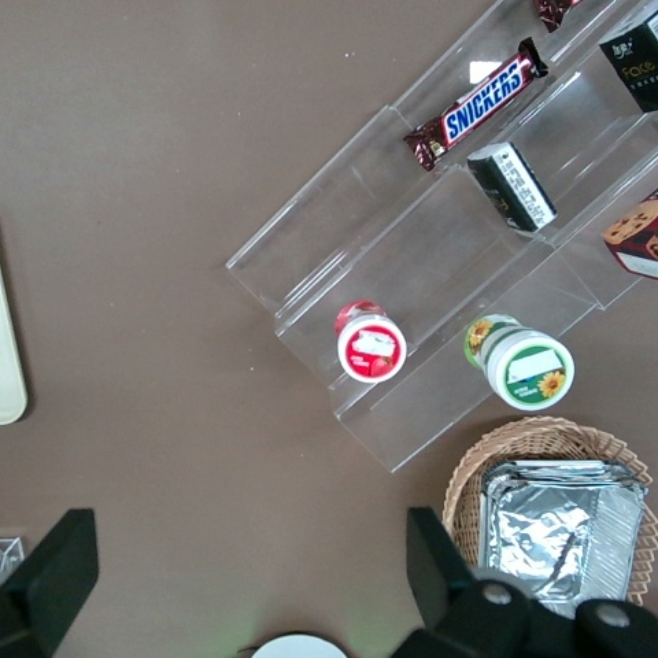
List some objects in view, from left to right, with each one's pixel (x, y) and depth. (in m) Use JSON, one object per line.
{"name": "white round object", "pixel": [372, 348], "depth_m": 0.384}
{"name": "chocolate candy bar", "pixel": [435, 137], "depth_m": 0.485}
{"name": "small black box", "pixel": [502, 173], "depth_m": 0.414}
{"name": "white tub with green label", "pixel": [528, 368], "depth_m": 0.354}
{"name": "wicker basket", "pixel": [540, 437], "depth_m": 0.610}

